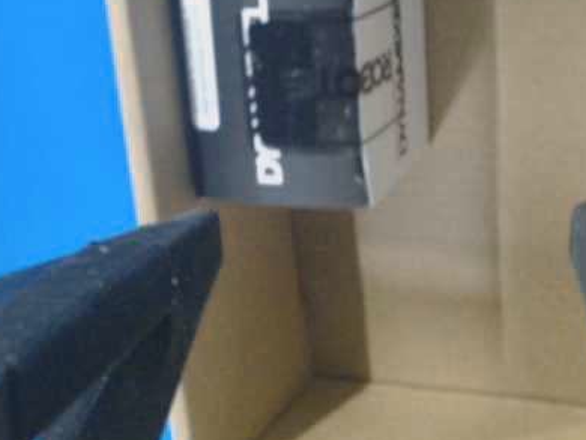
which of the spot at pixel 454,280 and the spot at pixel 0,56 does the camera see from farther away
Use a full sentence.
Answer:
Looking at the spot at pixel 454,280 and the spot at pixel 0,56, the one further back is the spot at pixel 0,56.
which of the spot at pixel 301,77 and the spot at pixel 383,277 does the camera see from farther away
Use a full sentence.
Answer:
Looking at the spot at pixel 301,77 and the spot at pixel 383,277, the one further back is the spot at pixel 383,277.
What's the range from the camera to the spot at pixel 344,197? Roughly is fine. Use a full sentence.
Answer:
Along the camera's viewing axis, the spot at pixel 344,197 is 24cm out.
